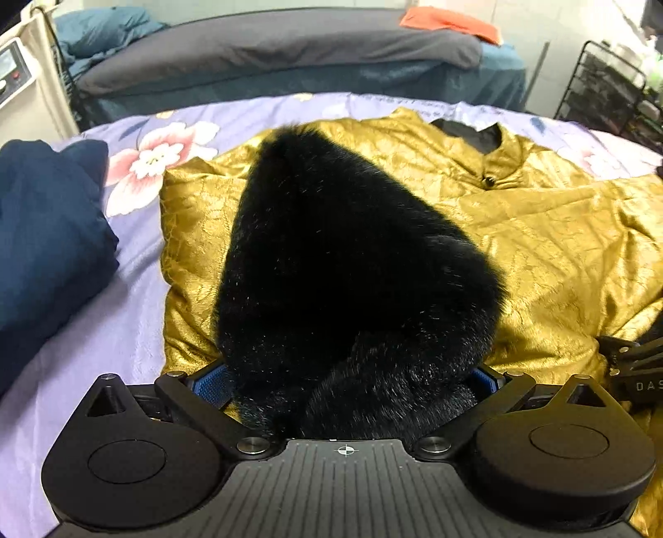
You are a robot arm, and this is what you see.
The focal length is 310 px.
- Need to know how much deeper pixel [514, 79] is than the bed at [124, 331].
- 44.1 cm
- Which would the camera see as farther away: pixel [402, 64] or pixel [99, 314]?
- pixel [402, 64]
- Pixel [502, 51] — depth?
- 54.5 cm
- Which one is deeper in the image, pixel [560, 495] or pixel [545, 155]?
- pixel [545, 155]
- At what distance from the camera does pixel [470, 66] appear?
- 54.9 cm
